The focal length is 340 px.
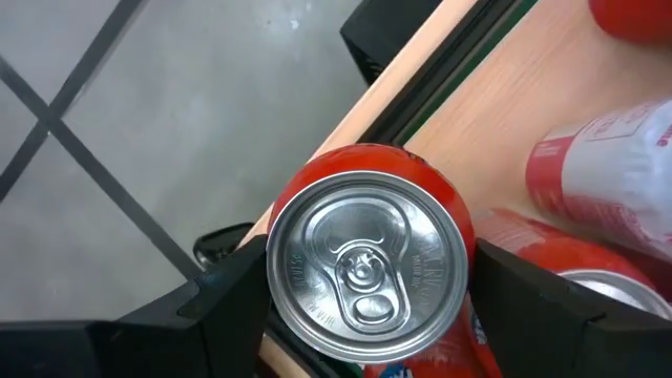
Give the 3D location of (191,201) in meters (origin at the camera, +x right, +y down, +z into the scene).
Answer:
(-0.547, 0.033, 1.261)

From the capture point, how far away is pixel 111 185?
132.7 centimetres

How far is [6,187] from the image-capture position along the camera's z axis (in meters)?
1.429

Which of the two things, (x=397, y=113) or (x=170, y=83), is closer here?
(x=397, y=113)

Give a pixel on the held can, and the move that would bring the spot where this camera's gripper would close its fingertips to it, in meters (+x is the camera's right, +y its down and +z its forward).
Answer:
(368, 264), offset (-0.003, -0.001, -0.022)

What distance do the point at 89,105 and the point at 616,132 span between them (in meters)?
1.634

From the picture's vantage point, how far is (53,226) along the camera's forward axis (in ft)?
4.603

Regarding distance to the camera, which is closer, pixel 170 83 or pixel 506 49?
pixel 506 49

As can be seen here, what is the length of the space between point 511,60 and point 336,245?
19.6 centimetres

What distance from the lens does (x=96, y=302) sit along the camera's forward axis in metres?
1.395

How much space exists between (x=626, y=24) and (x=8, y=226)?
203.2cm

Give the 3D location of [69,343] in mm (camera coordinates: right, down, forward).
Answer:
(-27, 15, 34)

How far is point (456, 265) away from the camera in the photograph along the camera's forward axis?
8.6 cm

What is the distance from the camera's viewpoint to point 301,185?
8.8 cm

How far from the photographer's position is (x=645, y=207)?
112 millimetres

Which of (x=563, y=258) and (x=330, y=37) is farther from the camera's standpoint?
(x=330, y=37)

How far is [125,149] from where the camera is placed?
130.0 cm

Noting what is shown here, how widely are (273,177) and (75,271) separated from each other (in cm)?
97.5
